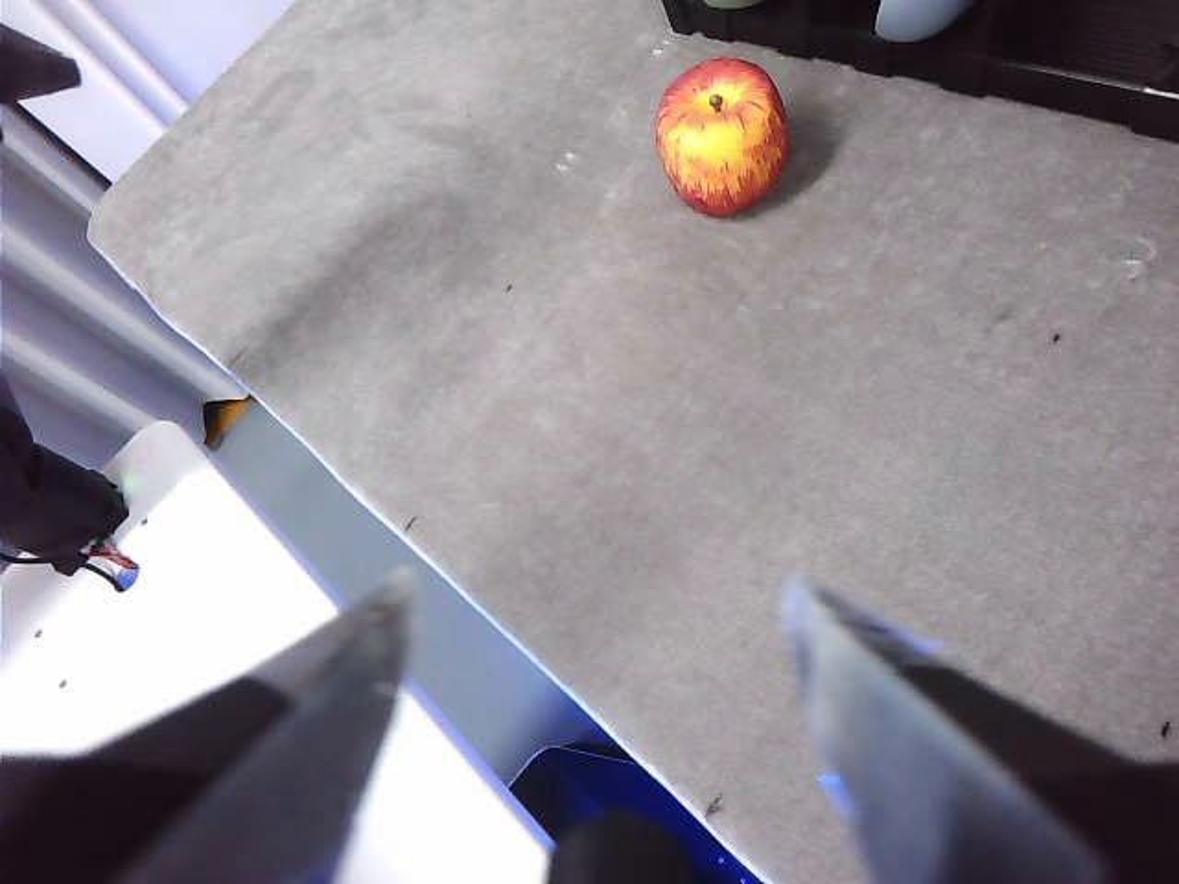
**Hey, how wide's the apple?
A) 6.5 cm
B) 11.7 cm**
A)

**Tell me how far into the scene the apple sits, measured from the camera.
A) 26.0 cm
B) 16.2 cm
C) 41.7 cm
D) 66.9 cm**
C)

